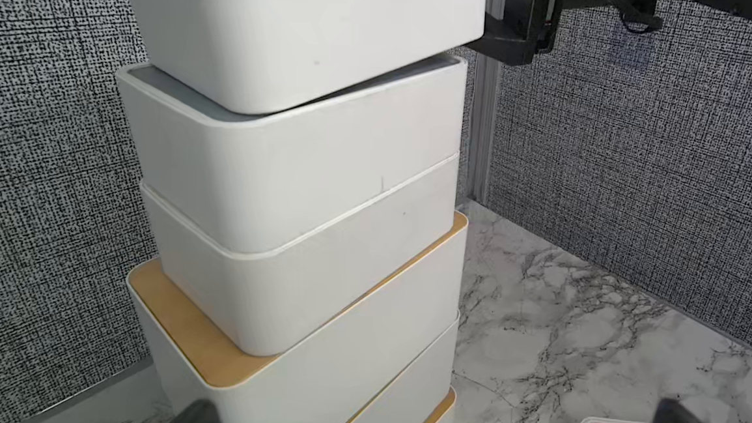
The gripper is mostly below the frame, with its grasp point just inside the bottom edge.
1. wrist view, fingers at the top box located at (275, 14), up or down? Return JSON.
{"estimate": "up"}
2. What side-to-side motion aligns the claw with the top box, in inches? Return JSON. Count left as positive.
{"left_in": 2.4}
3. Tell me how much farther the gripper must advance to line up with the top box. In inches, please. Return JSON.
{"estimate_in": 4.8}
